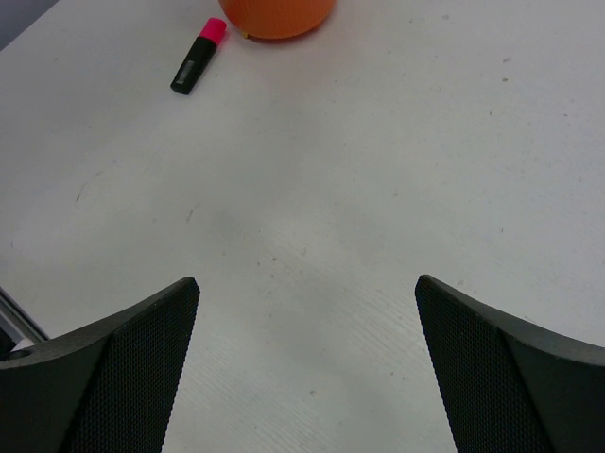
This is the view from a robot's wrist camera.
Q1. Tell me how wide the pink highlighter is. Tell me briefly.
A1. 0.026 meters or so.

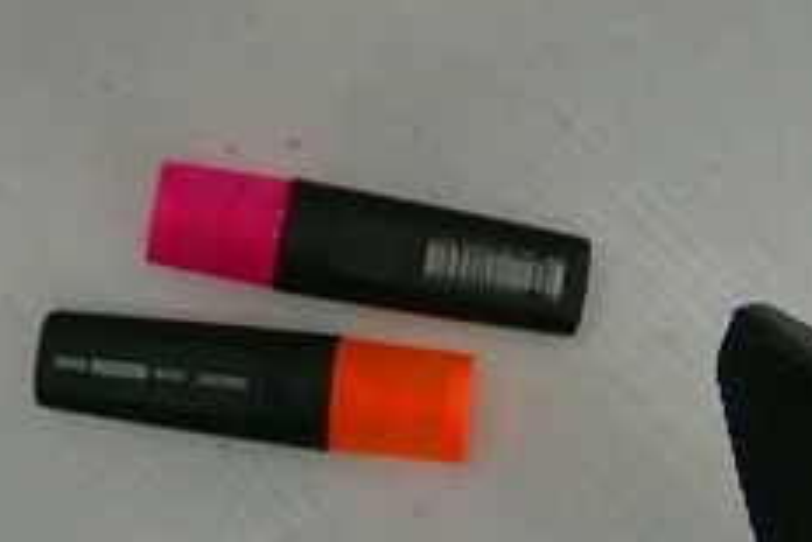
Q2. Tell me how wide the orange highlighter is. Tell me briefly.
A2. 0.026 meters or so.

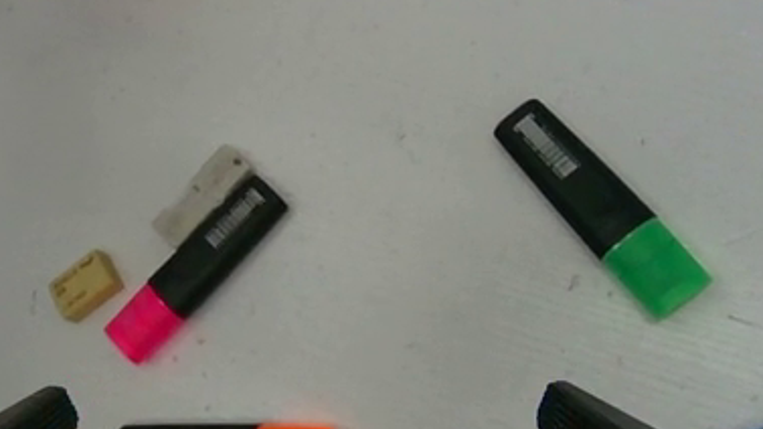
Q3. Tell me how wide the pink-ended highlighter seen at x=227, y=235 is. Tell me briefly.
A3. 0.025 meters or so.

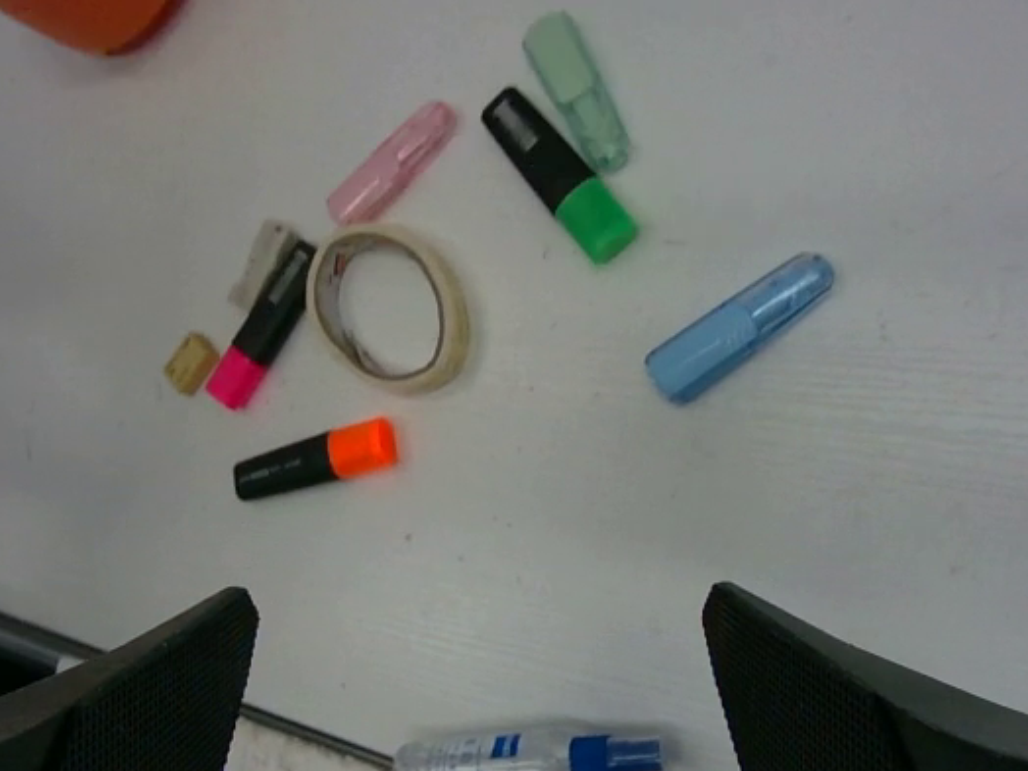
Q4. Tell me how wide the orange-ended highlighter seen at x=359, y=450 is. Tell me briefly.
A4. 0.025 meters or so.

